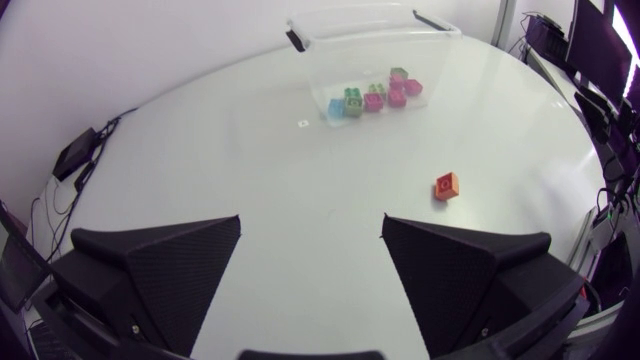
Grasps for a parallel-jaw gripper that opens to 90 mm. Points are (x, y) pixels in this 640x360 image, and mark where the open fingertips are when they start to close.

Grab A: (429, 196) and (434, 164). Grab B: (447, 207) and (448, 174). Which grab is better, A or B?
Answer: B

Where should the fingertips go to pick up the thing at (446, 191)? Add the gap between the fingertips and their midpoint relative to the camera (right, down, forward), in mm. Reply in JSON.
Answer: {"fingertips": [[429, 186], [459, 192]], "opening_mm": 54, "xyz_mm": [202, 40, 297]}

